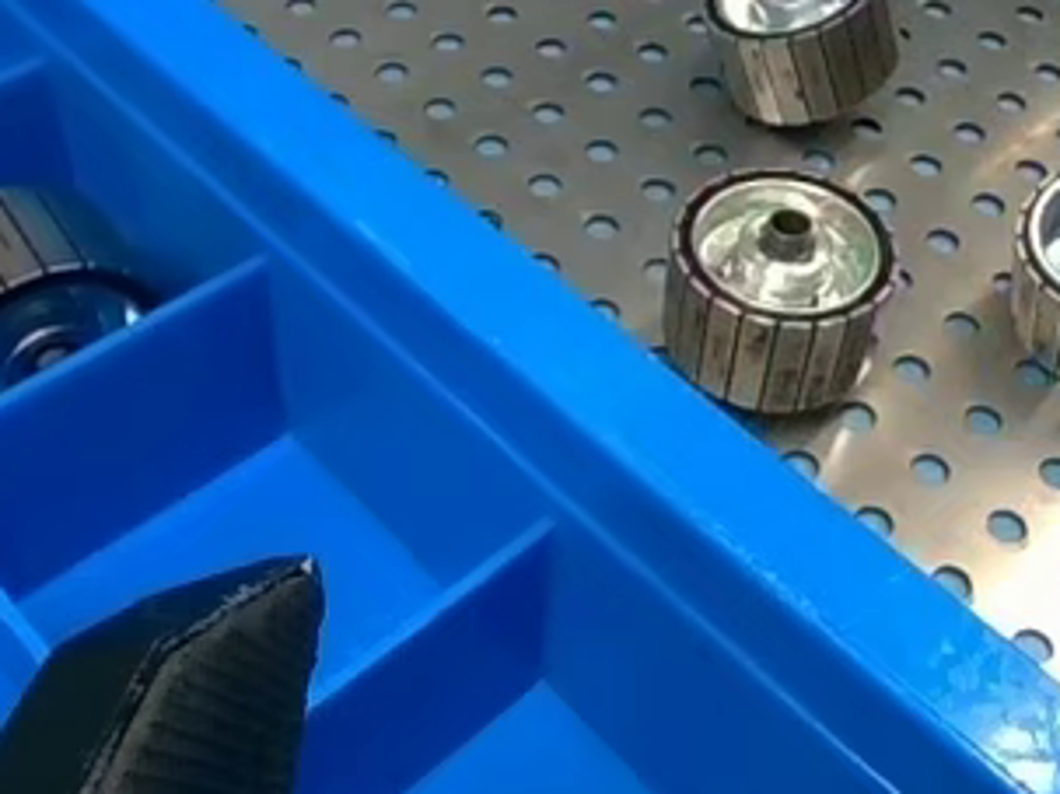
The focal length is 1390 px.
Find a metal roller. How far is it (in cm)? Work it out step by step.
Location: (781, 264)
Endpoints: (754, 406), (800, 176)
Span in pixels = √((800 − 754)² + (406 − 176)²) = 235 px
Actual span ≈ 4.0 cm
Depth = focal length × actual span ÷ span in pixels = 1390 × 4.0 ÷ 235 = 23.7 cm
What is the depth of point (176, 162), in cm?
18.6
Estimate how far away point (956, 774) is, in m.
0.123
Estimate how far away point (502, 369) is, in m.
0.150
